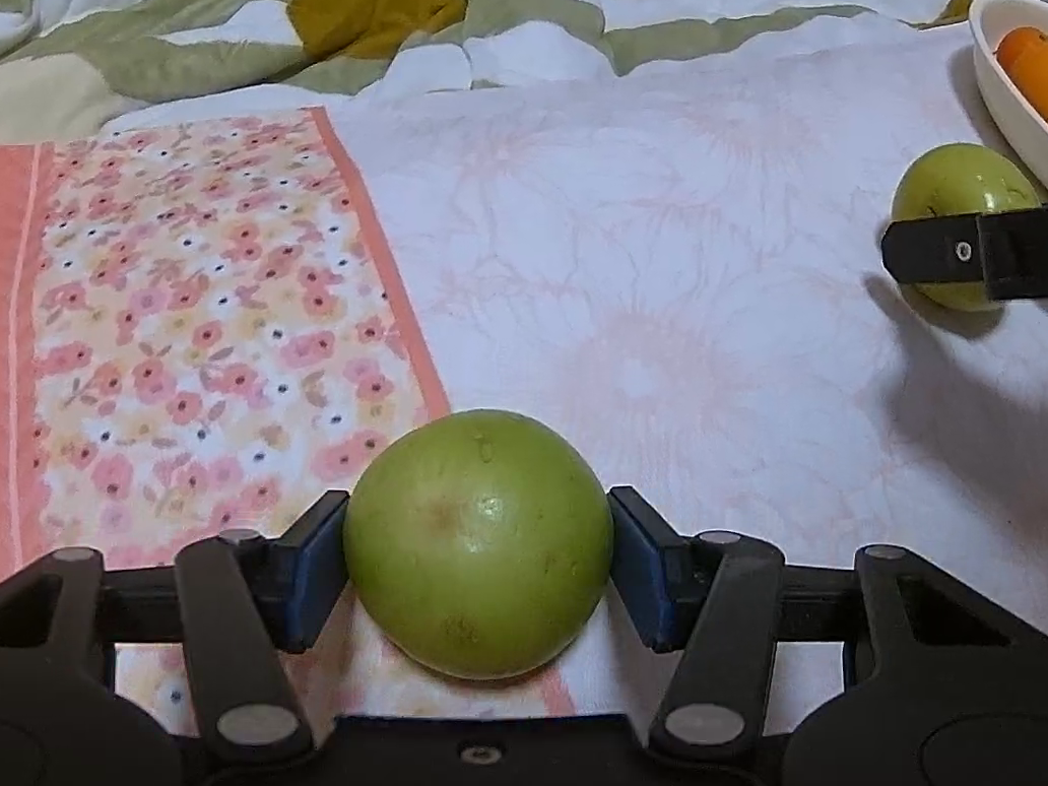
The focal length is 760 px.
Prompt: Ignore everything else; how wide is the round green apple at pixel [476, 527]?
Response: 4.6 centimetres.

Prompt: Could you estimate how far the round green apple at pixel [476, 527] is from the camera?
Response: 12.1 centimetres.

